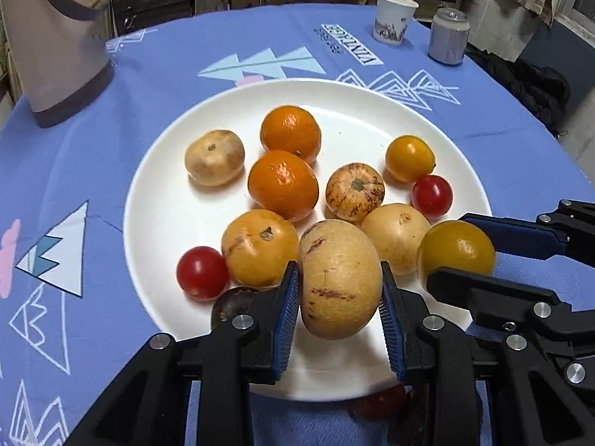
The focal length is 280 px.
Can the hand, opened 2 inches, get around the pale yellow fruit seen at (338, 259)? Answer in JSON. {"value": true}
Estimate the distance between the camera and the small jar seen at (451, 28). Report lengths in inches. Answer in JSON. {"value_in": 14.2}
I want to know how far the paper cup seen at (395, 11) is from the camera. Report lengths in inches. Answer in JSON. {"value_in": 14.9}
